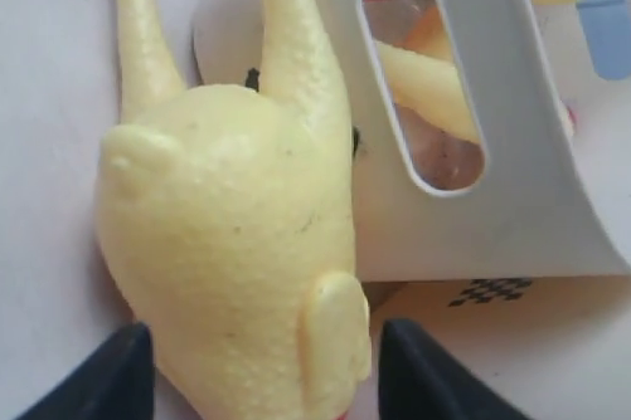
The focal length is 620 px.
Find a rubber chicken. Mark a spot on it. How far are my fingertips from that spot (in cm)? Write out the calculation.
Where the fingertips would meet: pixel (264, 364), depth ≈ 12.0 cm
Rubber chicken: pixel (226, 220), depth ≈ 17.2 cm
Ahead = object depth − fingertip depth = 17.2 − 12.0 = 5.2 cm
Right of the fingertips ≈ -1.1 cm
Down from the fingertips ≈ -2.6 cm
Total distance = √(ahead² + right² + down²) = √(5.2² + (-1.1)² + (-2.6)²) = 5.9 cm
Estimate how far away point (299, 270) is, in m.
0.185
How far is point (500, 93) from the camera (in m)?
0.181
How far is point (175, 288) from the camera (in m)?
0.181
